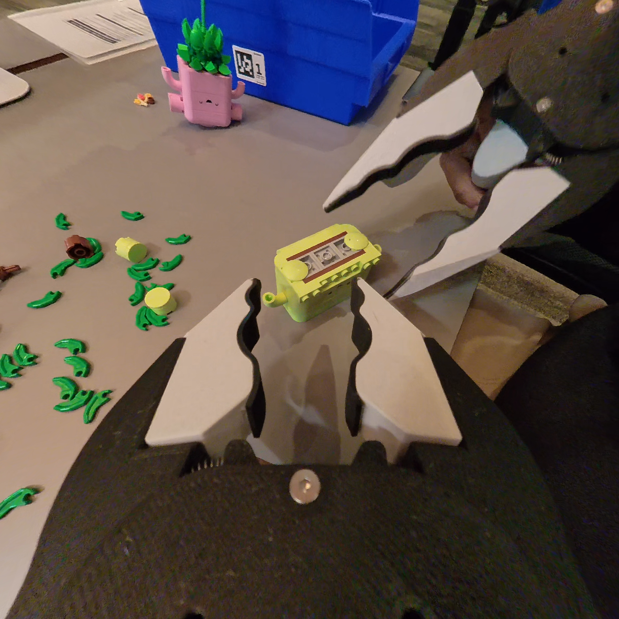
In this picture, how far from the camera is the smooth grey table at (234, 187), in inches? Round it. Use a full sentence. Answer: Relative to the camera, the smooth grey table at (234, 187) sits at a depth of 10 inches.
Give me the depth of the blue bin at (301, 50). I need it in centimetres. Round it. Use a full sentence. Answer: Along the camera's viewing axis, the blue bin at (301, 50) is 27 centimetres out.
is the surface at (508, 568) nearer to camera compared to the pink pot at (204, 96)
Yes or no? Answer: Yes.
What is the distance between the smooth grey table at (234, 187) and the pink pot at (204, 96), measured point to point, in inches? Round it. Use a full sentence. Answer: The estimated distance from the pink pot at (204, 96) to the smooth grey table at (234, 187) is 4 inches.
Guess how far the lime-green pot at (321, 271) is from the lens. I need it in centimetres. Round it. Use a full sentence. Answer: Seen from the camera, the lime-green pot at (321, 271) lies at a depth of 16 centimetres.
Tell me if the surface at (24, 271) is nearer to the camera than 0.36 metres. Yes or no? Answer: Yes.
